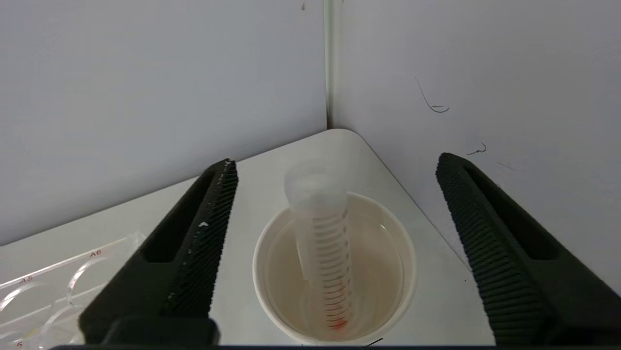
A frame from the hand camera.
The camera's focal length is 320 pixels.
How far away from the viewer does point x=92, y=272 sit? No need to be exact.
22 centimetres

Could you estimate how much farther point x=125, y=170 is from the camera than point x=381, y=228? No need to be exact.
12 centimetres

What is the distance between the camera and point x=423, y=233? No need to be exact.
25 centimetres

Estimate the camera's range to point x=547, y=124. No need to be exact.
13 centimetres

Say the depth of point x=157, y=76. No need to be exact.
24 centimetres

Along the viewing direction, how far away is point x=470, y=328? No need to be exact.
21 centimetres

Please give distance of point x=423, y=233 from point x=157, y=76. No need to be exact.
24 centimetres

